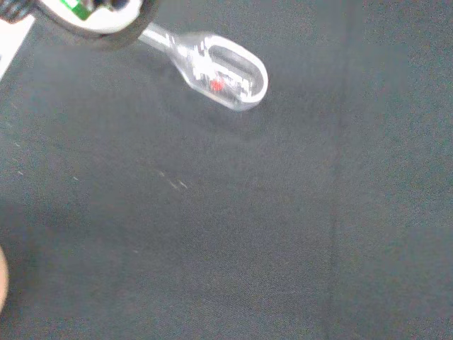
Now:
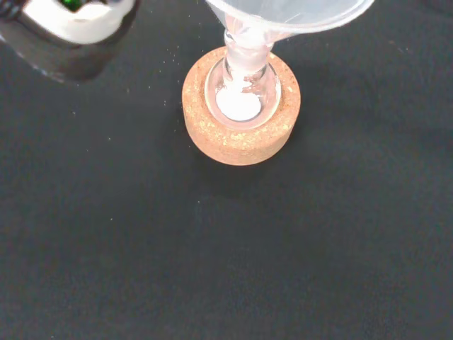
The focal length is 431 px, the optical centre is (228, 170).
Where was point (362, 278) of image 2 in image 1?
out of view
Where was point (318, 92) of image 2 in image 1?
[51, 248]
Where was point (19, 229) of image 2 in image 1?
out of view
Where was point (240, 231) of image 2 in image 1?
out of view
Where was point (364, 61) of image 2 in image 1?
[123, 201]
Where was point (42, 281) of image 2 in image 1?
out of view
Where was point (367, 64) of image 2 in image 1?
[125, 205]
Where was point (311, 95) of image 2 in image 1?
[41, 253]
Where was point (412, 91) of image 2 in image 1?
[179, 242]
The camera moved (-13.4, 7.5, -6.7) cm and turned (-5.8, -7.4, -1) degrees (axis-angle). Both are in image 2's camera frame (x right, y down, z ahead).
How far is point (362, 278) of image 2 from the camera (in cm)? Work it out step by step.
In image 1: out of view, so can't triangulate
Depth ≈ 27.9 cm
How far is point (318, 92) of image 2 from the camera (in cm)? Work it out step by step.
In image 1: (51, 248)
Lens distortion: small
Corrected for the turn = (51, 248) rotated by (5.8, 7.4, 1) degrees = (114, 199)
Shift in x = 114 − 318 = -204 px
Pixels from centre = 114 − 228 = -114 px
Depth = (focal length × move right − pixels from centre × move ahead) ÷ shift = (431 × (-13.4) − (-114) × (-6.7)) ÷ (-204) = (-5775.4 − 763.8) ÷ (-204) = -6539.2 ÷ (-204) = 32.1 cm
